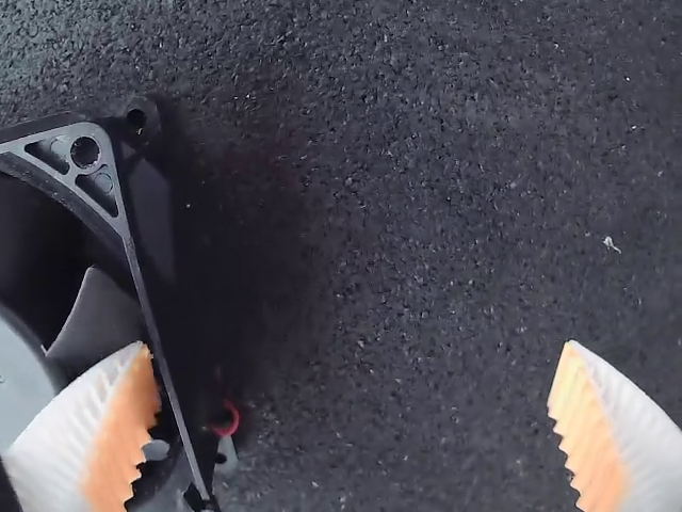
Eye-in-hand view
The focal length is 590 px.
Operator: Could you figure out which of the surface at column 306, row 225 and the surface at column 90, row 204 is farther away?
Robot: The surface at column 306, row 225
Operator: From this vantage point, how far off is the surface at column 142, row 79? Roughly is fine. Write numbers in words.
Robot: Four inches
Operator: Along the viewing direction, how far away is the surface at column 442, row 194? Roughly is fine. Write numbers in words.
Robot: Five inches
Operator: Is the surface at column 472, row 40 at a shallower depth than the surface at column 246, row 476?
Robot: Yes
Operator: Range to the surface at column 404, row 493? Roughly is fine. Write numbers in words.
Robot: Six inches
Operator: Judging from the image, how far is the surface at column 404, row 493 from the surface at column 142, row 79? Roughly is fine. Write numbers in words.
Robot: Five inches
